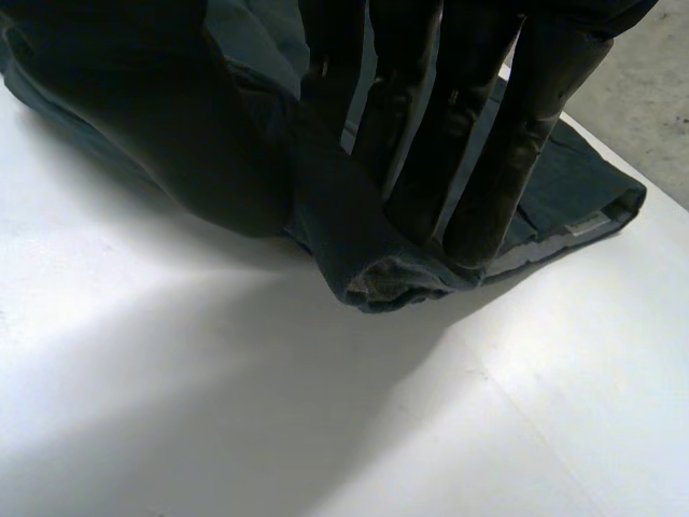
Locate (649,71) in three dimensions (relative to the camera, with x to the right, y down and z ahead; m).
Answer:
(0.408, -0.242, 0.555)

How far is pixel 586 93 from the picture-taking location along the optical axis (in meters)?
0.61

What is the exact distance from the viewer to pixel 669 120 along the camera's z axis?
55.0 cm

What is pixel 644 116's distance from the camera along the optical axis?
0.57 meters

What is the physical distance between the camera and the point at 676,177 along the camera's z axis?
557 millimetres

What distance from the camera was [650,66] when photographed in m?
0.55

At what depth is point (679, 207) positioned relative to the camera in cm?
53.8

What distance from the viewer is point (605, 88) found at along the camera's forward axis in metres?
0.59

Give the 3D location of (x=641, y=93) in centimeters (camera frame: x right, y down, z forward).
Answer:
(40.5, -21.8, 56.6)

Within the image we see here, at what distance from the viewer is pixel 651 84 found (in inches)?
21.87

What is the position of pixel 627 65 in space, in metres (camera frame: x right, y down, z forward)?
(0.389, -0.258, 0.571)

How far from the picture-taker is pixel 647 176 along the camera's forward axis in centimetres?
57.9
